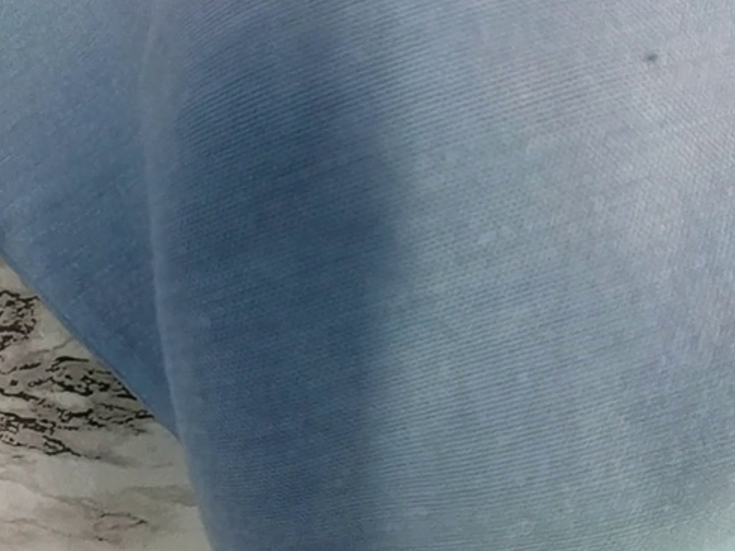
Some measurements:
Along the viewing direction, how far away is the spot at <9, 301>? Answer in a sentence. The distance from the camera to the spot at <9, 301> is 8cm.
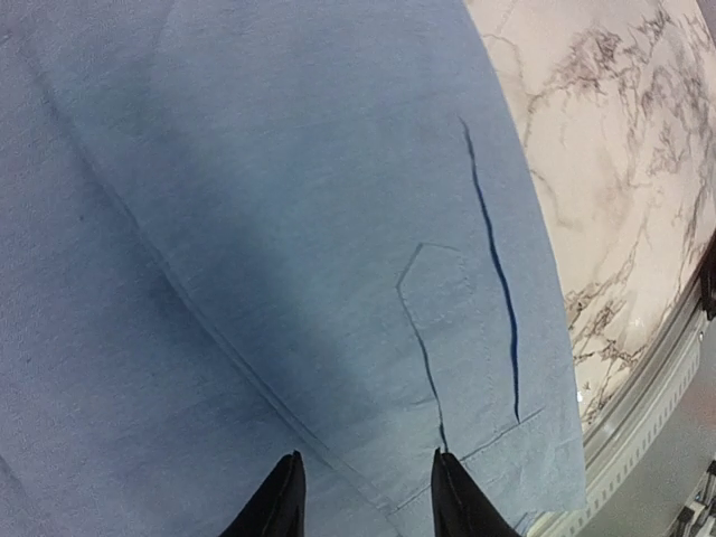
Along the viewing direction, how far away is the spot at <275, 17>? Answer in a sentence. The distance from the camera to the spot at <275, 17> is 12cm.
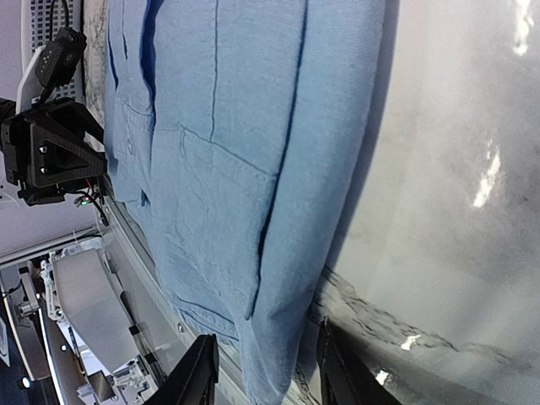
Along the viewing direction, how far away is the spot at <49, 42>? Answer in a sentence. The distance from the camera to the spot at <49, 42> is 17cm.
